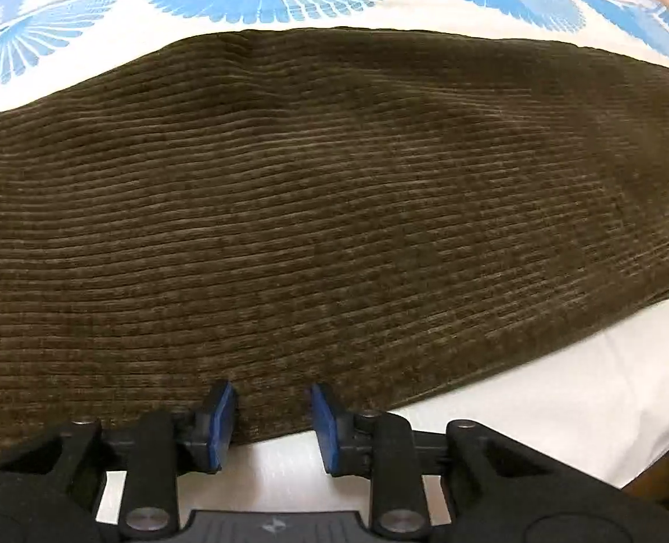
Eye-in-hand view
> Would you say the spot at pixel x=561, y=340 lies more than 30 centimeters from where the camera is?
No.
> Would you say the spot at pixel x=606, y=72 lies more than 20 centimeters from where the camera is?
Yes.
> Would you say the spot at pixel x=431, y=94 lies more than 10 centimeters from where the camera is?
Yes.
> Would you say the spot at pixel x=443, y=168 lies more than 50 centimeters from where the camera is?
No.
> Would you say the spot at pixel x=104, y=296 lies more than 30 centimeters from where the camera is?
No.
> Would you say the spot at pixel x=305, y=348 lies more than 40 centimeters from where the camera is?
No.
